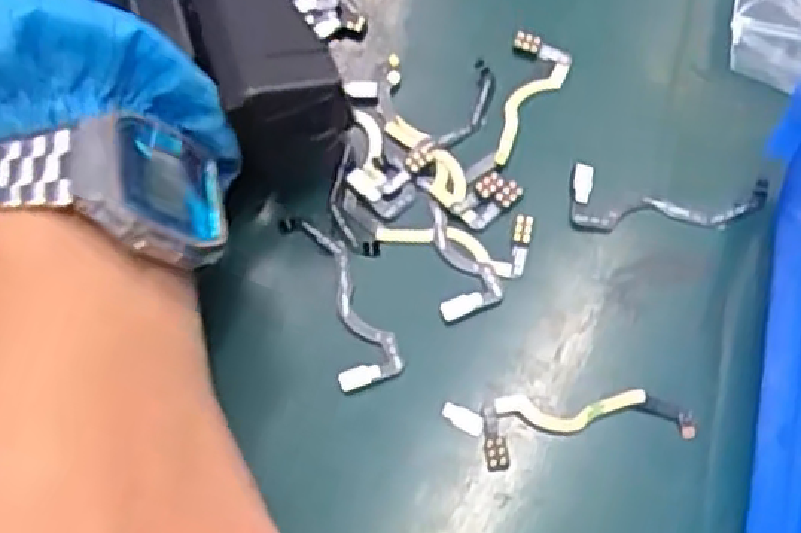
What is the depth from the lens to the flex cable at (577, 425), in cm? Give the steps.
Edge pixels: (465, 435), (678, 409)
True size across the line of sight ≈ 5.5 cm
Size in pixels = √((678 − 465)² + (435 − 409)²) = 215 px
Focal length ≈ 960 px
Depth = focal length × true size ÷ size in pixels = 960 × 5.5 ÷ 215 = 24.6 cm
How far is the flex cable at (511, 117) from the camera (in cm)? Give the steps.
Edge pixels: (523, 32), (470, 185)
True size across the line of sight ≈ 4.6 cm
Size in pixels = √((523 − 470)² + (185 − 32)²) = 162 px
Depth = focal length × true size ÷ size in pixels = 960 × 4.6 ÷ 162 = 27.3 cm
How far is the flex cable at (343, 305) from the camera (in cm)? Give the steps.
Edge pixels: (301, 218), (365, 389)
True size across the line of sight ≈ 5.0 cm
Size in pixels = √((365 − 301)² + (389 − 218)²) = 183 px
Depth = focal length × true size ÷ size in pixels = 960 × 5.0 ÷ 183 = 26.2 cm
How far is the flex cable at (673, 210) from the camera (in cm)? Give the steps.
Edge pixels: (569, 192), (762, 208)
True size across the line of sight ≈ 5.3 cm
Size in pixels = √((762 − 569)² + (208 − 192)²) = 194 px
Depth = focal length × true size ÷ size in pixels = 960 × 5.3 ÷ 194 = 26.2 cm
